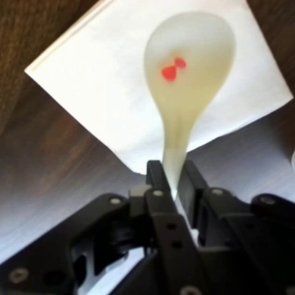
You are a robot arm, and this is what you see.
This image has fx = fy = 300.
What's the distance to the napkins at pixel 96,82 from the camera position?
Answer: 0.19 meters
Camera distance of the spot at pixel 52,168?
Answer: 0.24 meters
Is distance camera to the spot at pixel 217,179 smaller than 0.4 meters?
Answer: yep
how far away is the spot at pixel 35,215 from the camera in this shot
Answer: 0.29 meters
